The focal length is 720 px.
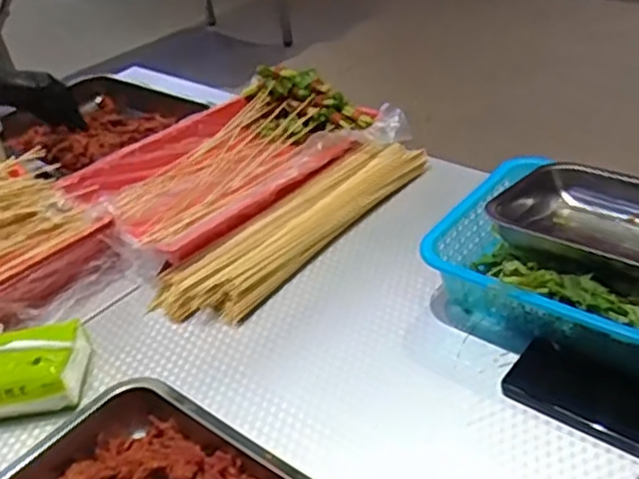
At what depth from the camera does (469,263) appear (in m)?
0.77

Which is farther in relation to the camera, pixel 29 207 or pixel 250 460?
pixel 29 207

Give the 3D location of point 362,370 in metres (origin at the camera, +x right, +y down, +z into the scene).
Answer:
(0.041, 0.126, 0.689)

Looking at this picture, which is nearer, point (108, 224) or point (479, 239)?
point (479, 239)

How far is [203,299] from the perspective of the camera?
757 mm

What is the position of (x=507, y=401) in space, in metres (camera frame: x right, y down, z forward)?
(0.167, 0.144, 0.628)

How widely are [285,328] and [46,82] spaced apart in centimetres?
57.0

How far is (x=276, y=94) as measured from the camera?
105.9 cm

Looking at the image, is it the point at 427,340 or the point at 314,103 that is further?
the point at 314,103

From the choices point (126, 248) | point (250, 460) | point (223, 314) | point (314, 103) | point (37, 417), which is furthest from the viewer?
point (314, 103)

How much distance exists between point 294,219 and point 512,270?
0.29 meters

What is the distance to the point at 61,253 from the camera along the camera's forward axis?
0.82 m

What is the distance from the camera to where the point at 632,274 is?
62.1cm

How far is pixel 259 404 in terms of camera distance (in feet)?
2.24

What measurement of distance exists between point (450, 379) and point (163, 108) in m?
0.79

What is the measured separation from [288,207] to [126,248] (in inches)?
7.78

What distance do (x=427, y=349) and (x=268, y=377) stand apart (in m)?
0.16

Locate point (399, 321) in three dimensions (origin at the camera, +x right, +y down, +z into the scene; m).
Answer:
(0.083, 0.085, 0.735)

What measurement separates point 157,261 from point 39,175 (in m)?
0.29

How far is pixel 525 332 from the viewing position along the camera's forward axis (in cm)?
67.8

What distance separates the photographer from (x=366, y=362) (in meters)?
0.69

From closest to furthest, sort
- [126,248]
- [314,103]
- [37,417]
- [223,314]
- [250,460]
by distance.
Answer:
[250,460]
[37,417]
[223,314]
[126,248]
[314,103]

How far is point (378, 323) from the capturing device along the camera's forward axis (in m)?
0.74
